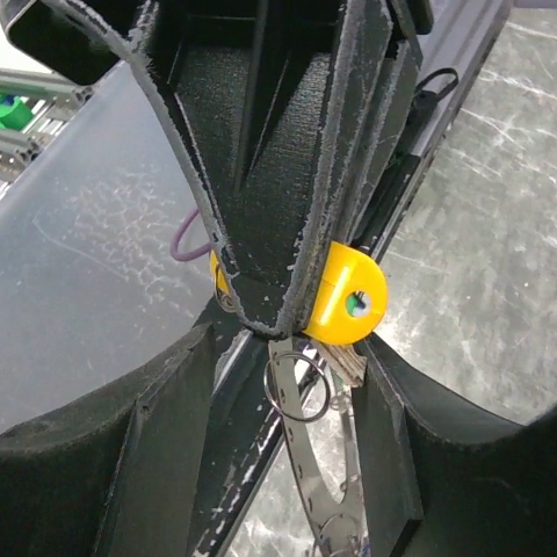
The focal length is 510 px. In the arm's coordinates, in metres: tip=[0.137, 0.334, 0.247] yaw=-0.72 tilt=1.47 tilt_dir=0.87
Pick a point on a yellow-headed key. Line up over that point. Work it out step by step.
Yellow-headed key: at (346, 297)
Spot straight below the gripper: (282, 339)
Gap right in the image ≈ 0.025 m
Gap up in the image ≈ -0.009 m, ignoring height (the point only appears above the landing spot because of the viewpoint)
Image right, in the arm's axes = (cos(yaw), sin(yaw)) = (cos(-0.72), sin(-0.72)) = (0.752, -0.659)
Image up, in the arm's axes = (-sin(yaw), cos(yaw)) = (0.659, 0.752)
Move = gap right × image right + gap up × image up = 0.025 × (0.752, -0.659) + (-0.009) × (0.659, 0.752) = (0.013, -0.023) m
Target = tip + move = (0.137, 0.334) + (0.013, -0.023) = (0.150, 0.311) m
Distance to move = √(0.013² + (-0.023)²) = 0.026 m
Lined up already (within 0.02 m)? 0.026 ≥ 0.02, so no
